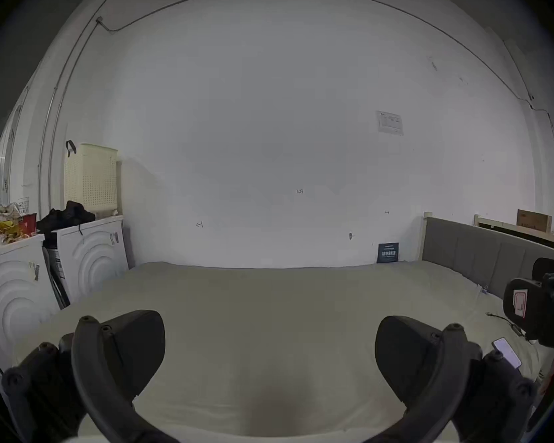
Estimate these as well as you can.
Quick one: depth of the surface at 141,243 (cm)? -> 118.6
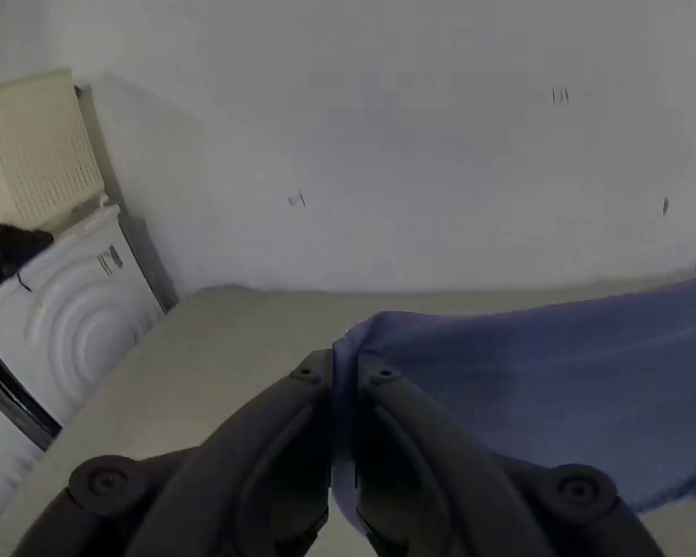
Quick one: depth of the surface at 82,323 (cm)? -> 73.9
